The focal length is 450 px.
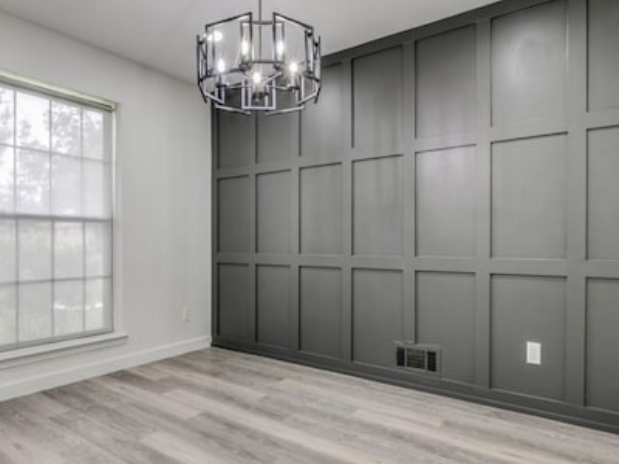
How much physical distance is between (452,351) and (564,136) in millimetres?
1608

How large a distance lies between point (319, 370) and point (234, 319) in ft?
3.57

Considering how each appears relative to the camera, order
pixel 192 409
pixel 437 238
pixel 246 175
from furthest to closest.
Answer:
pixel 246 175, pixel 437 238, pixel 192 409

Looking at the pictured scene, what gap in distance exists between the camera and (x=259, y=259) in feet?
14.4

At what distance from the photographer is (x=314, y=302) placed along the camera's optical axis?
13.4 feet

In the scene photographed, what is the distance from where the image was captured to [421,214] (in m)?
3.59

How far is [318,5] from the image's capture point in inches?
127

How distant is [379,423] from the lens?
9.38ft

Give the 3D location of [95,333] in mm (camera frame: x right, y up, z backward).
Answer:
(-1843, -872, -3594)

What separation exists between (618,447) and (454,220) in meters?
1.62

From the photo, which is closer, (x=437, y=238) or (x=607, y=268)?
(x=607, y=268)

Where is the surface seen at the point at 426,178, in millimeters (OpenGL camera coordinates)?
(857, 397, -3577)

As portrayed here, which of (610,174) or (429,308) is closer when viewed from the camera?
(610,174)

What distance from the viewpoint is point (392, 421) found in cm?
290

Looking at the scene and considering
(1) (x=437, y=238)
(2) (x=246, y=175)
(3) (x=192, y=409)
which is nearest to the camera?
(3) (x=192, y=409)

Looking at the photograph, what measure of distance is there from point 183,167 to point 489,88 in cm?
275

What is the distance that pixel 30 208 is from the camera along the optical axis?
3169mm

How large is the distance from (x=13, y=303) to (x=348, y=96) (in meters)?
3.15

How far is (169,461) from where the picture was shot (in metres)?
2.18

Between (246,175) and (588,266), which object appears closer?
(588,266)

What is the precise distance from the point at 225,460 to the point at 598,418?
89.3 inches

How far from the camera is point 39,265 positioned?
127 inches

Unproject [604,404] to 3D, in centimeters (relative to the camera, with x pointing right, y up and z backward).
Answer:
(174, -105, -293)
